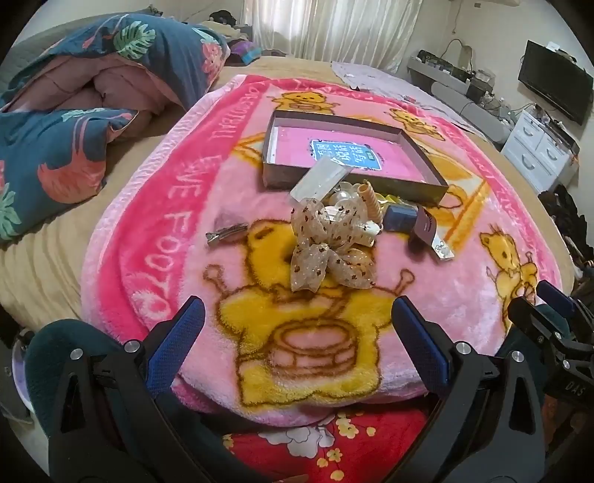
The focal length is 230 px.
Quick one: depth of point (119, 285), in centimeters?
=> 18.2 cm
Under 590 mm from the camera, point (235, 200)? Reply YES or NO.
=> YES
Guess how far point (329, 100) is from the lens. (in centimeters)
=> 62.9 cm
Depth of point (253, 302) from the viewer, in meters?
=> 0.204 m
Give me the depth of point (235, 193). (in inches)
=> 11.8 in
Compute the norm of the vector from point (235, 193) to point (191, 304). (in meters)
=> 0.225 m
